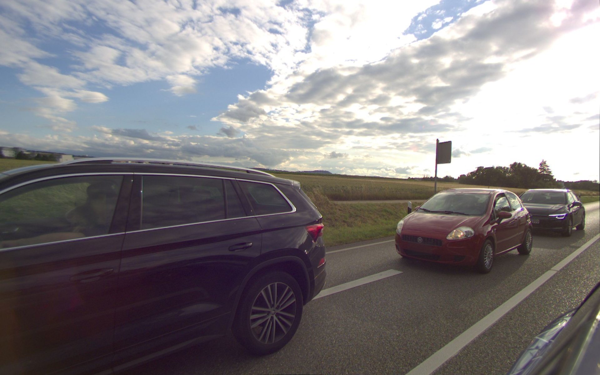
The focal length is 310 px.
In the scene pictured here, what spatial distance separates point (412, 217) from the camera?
6.17m

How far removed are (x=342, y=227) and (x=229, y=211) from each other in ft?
28.8

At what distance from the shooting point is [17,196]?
1.83m

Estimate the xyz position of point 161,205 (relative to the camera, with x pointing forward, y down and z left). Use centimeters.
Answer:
(230, 15, 100)

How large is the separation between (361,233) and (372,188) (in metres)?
16.6

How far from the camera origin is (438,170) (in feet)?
48.9

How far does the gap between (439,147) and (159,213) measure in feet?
49.8

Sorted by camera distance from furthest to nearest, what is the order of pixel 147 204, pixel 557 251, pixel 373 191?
1. pixel 373 191
2. pixel 557 251
3. pixel 147 204

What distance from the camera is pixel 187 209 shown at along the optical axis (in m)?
2.42

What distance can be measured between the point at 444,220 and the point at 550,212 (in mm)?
6462

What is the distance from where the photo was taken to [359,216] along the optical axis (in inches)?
561

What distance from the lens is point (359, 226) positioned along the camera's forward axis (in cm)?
1233

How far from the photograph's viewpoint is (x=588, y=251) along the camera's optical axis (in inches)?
284

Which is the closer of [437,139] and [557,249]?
[557,249]

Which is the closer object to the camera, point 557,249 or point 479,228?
point 479,228

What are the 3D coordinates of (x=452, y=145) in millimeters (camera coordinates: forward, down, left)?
(14370, -1713, -7221)

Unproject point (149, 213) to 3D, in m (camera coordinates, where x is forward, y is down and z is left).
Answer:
(2.18, 0.20, 1.03)

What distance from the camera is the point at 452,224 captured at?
17.9ft

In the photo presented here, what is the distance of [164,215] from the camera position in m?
2.40

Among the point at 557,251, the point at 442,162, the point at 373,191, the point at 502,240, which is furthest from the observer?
the point at 373,191

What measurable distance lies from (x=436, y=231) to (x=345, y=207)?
31.1ft

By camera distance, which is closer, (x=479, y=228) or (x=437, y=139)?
(x=479, y=228)

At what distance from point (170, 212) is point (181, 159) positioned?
49cm
